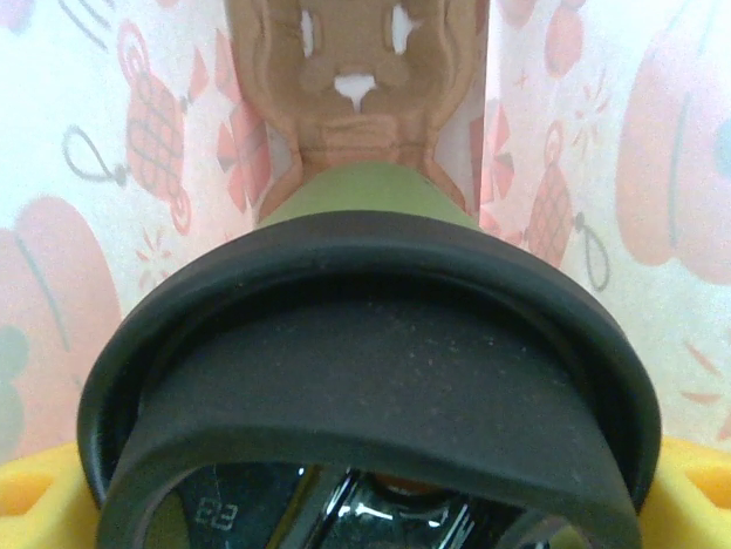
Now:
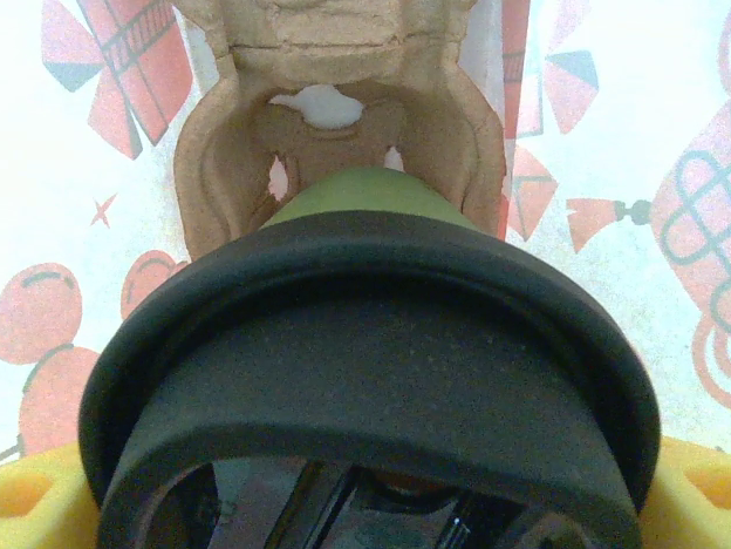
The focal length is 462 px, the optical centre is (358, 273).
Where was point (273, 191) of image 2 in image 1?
hidden
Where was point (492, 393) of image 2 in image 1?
on the gripper
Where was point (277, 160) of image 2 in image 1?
hidden
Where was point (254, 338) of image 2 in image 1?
on the gripper
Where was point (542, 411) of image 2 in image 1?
on the gripper
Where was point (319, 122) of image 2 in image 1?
hidden
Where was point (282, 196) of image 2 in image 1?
hidden
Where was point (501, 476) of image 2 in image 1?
on the gripper
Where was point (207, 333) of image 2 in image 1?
on the gripper
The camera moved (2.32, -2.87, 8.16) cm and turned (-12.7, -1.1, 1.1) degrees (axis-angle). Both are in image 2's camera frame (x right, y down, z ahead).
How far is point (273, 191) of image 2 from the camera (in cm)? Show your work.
In image 1: hidden, so can't triangulate
Depth ~ 16.8 cm
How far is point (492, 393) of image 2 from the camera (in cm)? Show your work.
In image 1: it moves with the camera, so can't triangulate
Depth ~ 5.4 cm
